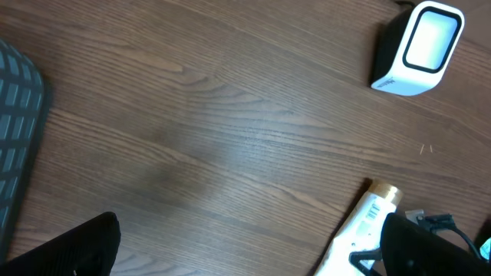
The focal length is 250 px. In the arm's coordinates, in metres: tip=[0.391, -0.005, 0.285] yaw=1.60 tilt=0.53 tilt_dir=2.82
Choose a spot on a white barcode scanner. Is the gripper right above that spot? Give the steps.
White barcode scanner: pixel (422, 34)
Spot straight below the gripper: (207, 167)
Gap right in the picture ≈ 0.300 m
Gap up in the picture ≈ 0.197 m
Picture right, in the arm's axes = (cos(yaw), sin(yaw)) = (cos(1.60), sin(1.60)) = (-0.029, 1.000)
Picture up, in the arm's axes = (-sin(yaw), cos(yaw)) = (-1.000, -0.029)
Move = gap right × picture right + gap up × picture up = 0.300 × (-0.029, 1.000) + 0.197 × (-1.000, -0.029) = (-0.206, 0.294) m
Target = tip + move = (0.391, -0.005) + (-0.206, 0.294) = (0.185, 0.289) m
Length of the move = √((-0.206)² + 0.294²) = 0.359 m
Lined up (within 0.02 m)? 0.359 ≥ 0.02, so no
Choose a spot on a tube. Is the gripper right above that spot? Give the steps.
Tube: pixel (357, 238)
Spot straight below the gripper: (207, 167)
Gap right in the picture ≈ 0.232 m
Gap up in the picture ≈ -0.110 m
Picture right, in the arm's axes = (cos(yaw), sin(yaw)) = (cos(1.60), sin(1.60)) = (-0.029, 1.000)
Picture up, in the arm's axes = (-sin(yaw), cos(yaw)) = (-1.000, -0.029)
Move = gap right × picture right + gap up × picture up = 0.232 × (-0.029, 1.000) + (-0.110) × (-1.000, -0.029) = (0.103, 0.235) m
Target = tip + move = (0.391, -0.005) + (0.103, 0.235) = (0.494, 0.230) m
Length of the move = √(0.103² + 0.235²) = 0.257 m
Lined up (within 0.02 m)? 0.257 ≥ 0.02, so no
